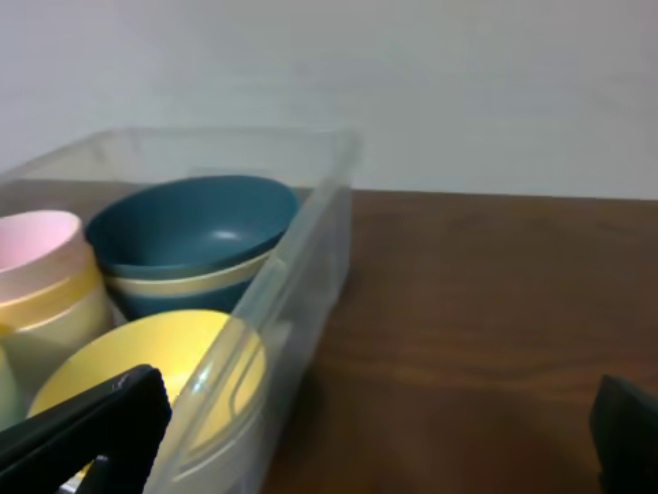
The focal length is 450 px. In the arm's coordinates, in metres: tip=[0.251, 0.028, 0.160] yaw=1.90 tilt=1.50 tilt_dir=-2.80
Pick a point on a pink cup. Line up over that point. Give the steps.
Pink cup: at (7, 258)
Where the gripper would land: below the picture
Gap right in the picture: about -0.217 m
Gap up in the picture: about 0.151 m
Picture right, in the arm's axes = (cos(yaw), sin(yaw)) = (cos(1.90), sin(1.90)) = (-0.323, 0.946)
Picture up, in the arm's axes = (-sin(yaw), cos(yaw)) = (-0.946, -0.323)
Move = gap right * picture right + gap up * picture up = -0.217 * (-0.323, 0.946) + 0.151 * (-0.946, -0.323) = (-0.073, -0.254) m
Goal = tip + move = (0.251, 0.028) + (-0.073, -0.254) = (0.178, -0.226) m
Distance to move = sqrt((-0.073)^2 + (-0.254)^2) = 0.264 m
Already lined up (within 0.02 m)? 0.264 >= 0.02, so no
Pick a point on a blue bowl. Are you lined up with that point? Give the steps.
Blue bowl: at (192, 225)
Where the gripper would land: below the picture
Gap right in the picture: about -0.173 m
Gap up in the picture: about 0.291 m
Picture right, in the arm's axes = (cos(yaw), sin(yaw)) = (cos(1.90), sin(1.90)) = (-0.323, 0.946)
Picture up, in the arm's axes = (-sin(yaw), cos(yaw)) = (-0.946, -0.323)
Move = gap right * picture right + gap up * picture up = -0.173 * (-0.323, 0.946) + 0.291 * (-0.946, -0.323) = (-0.219, -0.258) m
Goal = tip + move = (0.251, 0.028) + (-0.219, -0.258) = (0.032, -0.230) m
Distance to move = sqrt((-0.219)^2 + (-0.258)^2) = 0.338 m
Lined up (within 0.02 m)? 0.338 >= 0.02, so no
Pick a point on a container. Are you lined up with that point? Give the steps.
Container: at (104, 166)
Where the gripper would land: below the picture
Gap right in the picture: about -0.263 m
Gap up in the picture: about 0.336 m
Picture right, in the arm's axes = (cos(yaw), sin(yaw)) = (cos(1.90), sin(1.90)) = (-0.323, 0.946)
Picture up, in the arm's axes = (-sin(yaw), cos(yaw)) = (-0.946, -0.323)
Move = gap right * picture right + gap up * picture up = -0.263 * (-0.323, 0.946) + 0.336 * (-0.946, -0.323) = (-0.233, -0.357) m
Goal = tip + move = (0.251, 0.028) + (-0.233, -0.357) = (0.018, -0.329) m
Distance to move = sqrt((-0.233)^2 + (-0.357)^2) = 0.426 m
Lined up (within 0.02 m)? 0.426 >= 0.02, so no
